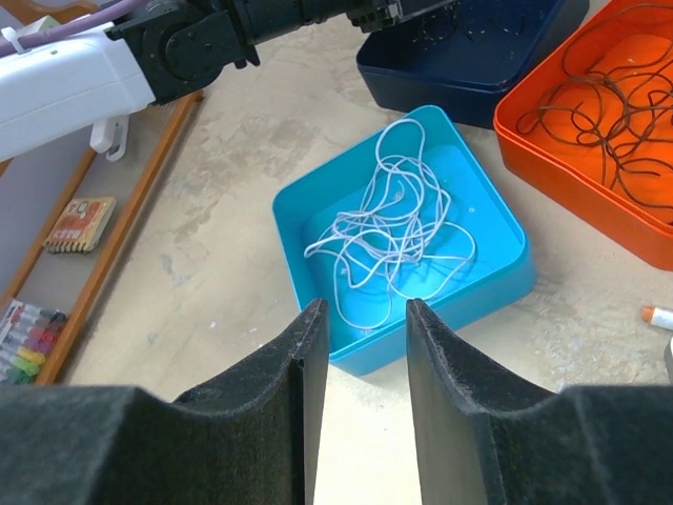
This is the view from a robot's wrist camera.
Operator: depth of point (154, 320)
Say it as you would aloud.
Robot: Twenty-one inches
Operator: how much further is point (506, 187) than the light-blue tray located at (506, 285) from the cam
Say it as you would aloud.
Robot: Three inches
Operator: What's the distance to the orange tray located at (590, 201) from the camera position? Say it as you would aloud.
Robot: Thirteen inches
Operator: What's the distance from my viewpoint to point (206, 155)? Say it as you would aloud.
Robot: Twenty-five inches
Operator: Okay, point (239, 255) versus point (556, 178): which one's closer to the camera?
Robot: Point (556, 178)
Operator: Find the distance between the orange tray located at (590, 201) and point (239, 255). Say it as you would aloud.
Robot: Fourteen inches
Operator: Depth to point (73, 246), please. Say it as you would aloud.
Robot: Twenty-five inches
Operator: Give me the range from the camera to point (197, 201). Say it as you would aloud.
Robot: Twenty-four inches
